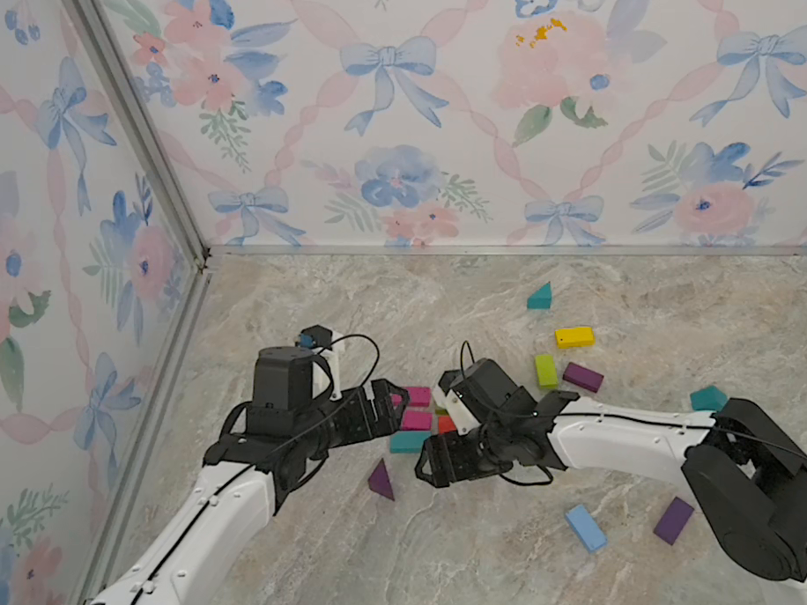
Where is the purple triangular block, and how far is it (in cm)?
(380, 480), 92.6 cm
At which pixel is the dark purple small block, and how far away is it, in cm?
(590, 379), 105.7 cm
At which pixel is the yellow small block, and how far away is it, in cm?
(566, 339), 110.1 cm
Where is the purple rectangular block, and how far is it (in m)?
(672, 523), 0.904 m
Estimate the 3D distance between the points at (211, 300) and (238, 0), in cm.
50.4
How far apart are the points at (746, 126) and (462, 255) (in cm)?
52.9
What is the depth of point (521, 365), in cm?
107.2
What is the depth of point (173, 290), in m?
1.206
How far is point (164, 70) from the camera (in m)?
0.990
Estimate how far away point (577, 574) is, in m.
0.863
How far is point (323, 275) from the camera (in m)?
1.196
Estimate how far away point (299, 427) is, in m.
0.706
